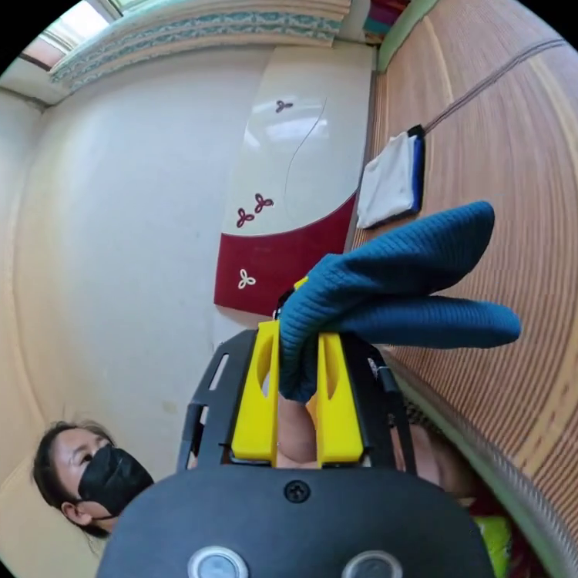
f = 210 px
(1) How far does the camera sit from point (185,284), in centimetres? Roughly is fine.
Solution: About 115 centimetres.
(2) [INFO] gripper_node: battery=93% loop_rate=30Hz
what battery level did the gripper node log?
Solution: It logged a battery level of 93%.
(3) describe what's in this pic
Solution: A gripper with yellow jaws holds a dark blue ribbed cloth item, possibly a sock, over a bed with a striped mat, with a folded white and blue cloth on it and a person in a black face mask at the lower left.
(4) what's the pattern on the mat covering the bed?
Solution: It has thin brown and tan stripes.
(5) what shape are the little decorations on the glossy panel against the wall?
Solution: They look like small three-petaled flowers.
